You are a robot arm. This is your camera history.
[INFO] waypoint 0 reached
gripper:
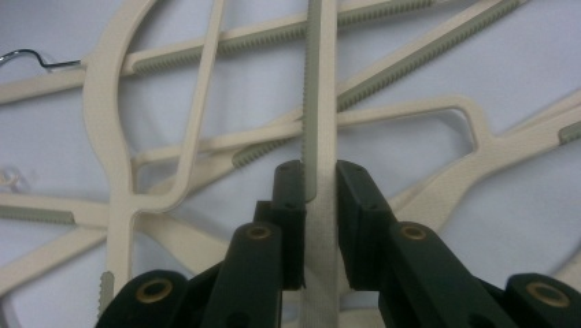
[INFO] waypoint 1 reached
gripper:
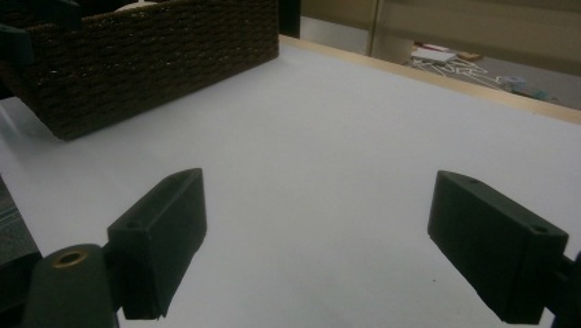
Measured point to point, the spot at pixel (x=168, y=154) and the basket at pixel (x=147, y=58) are one hundred thirty-seven millimetres apart.
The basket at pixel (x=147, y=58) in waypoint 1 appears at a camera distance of three hundred seventy-four millimetres.
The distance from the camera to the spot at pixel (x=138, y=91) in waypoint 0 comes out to one hundred fifty-seven millimetres.
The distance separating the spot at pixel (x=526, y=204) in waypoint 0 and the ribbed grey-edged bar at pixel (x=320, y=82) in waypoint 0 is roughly ninety-four millimetres.
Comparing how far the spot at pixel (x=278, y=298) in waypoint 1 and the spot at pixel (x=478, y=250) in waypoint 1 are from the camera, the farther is the spot at pixel (x=278, y=298) in waypoint 1.
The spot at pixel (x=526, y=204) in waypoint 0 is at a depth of one hundred fifteen millimetres.
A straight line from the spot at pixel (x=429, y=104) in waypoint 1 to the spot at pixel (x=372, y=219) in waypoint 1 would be two hundred thirty-one millimetres long.
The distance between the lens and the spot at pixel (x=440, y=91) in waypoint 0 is one hundred thirty-three millimetres.
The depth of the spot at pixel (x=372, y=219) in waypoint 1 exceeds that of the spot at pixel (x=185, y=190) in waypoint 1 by one hundred seventy-two millimetres.
